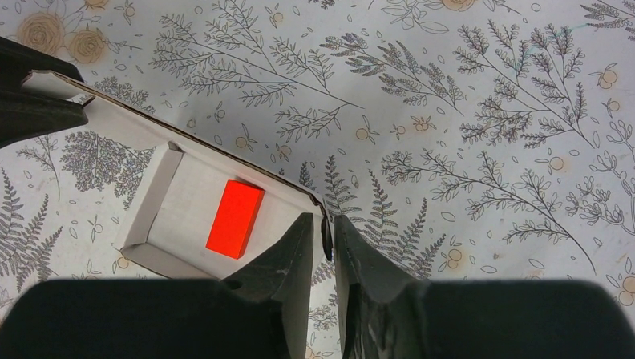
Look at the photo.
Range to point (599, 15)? I'd estimate 233 mm.
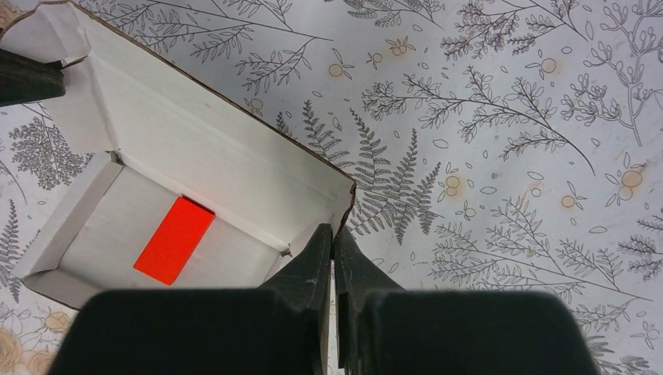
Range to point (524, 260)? I'd estimate 232 mm.
